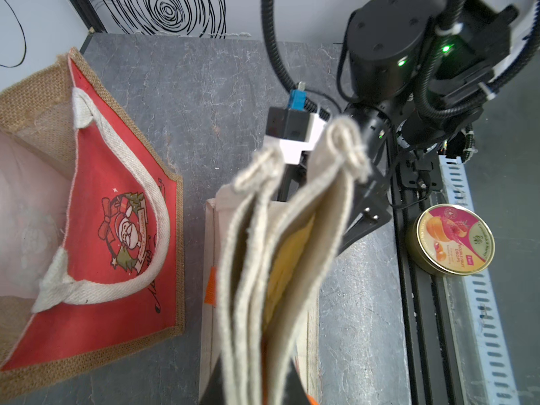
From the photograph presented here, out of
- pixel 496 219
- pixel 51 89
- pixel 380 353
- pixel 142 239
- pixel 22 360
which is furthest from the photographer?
pixel 496 219

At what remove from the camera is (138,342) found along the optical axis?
0.24m

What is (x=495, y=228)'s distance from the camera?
39.8 cm

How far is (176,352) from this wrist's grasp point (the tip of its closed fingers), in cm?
30.3

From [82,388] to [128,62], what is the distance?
609 mm

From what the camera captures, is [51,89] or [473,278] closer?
[51,89]

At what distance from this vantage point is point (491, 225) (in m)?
0.40

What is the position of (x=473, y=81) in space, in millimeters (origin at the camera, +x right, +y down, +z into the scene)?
(198, -111, 237)

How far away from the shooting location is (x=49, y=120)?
0.21 m

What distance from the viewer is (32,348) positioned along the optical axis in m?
0.13

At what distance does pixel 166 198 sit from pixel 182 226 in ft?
0.17

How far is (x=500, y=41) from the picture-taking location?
0.22 meters

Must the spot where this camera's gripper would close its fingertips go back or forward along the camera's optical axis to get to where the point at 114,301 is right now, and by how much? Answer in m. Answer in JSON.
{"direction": "forward", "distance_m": 0.123}

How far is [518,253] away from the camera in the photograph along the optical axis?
0.39 m

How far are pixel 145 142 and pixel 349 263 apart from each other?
0.36 m

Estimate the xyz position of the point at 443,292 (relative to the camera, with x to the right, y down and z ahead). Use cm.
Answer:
(26.3, 12.8, 36.2)

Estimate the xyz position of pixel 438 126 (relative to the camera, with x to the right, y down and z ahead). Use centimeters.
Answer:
(26.1, -11.0, 37.2)

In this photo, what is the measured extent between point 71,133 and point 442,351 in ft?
1.80

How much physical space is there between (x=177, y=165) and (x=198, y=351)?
302mm

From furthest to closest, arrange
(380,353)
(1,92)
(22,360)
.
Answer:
1. (380,353)
2. (1,92)
3. (22,360)

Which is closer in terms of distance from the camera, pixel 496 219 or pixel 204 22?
pixel 496 219

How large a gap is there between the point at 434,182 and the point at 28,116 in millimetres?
560

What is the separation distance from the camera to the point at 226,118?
1.546 ft

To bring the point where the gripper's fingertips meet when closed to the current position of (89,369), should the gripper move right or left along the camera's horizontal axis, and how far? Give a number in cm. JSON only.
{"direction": "left", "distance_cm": 13.8}

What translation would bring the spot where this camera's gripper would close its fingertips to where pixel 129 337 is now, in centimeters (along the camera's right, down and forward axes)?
(-14.1, 8.2, 13.2)

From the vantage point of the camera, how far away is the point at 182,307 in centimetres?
33.8

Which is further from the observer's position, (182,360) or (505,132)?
(505,132)
